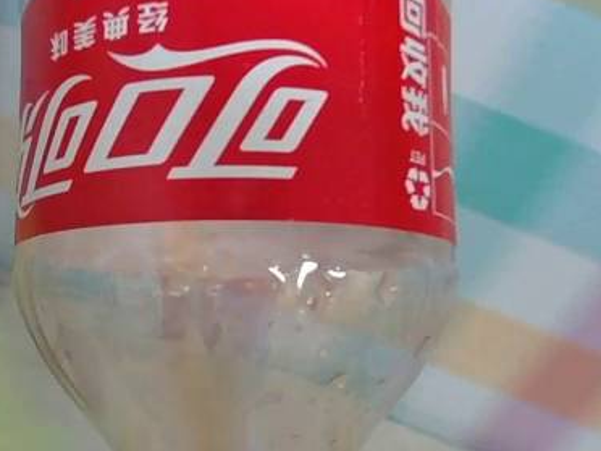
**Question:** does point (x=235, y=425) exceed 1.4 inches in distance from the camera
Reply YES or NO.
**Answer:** YES.

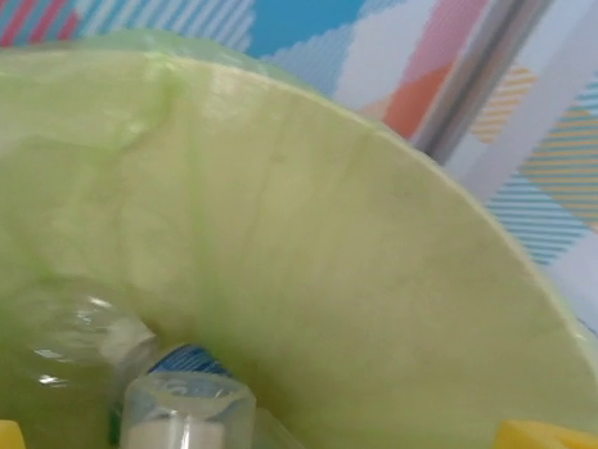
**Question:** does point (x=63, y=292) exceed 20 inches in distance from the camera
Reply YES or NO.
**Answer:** NO.

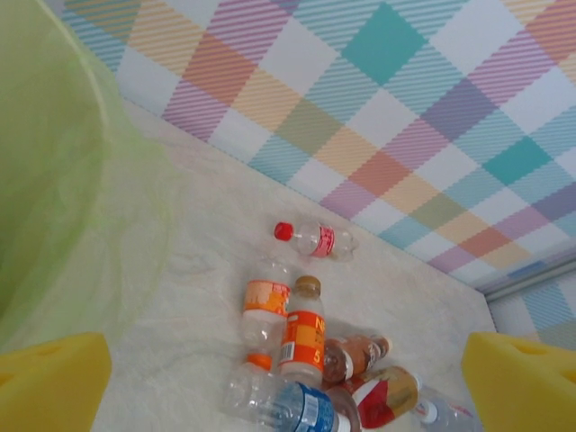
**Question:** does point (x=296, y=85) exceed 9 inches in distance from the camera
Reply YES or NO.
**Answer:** YES.

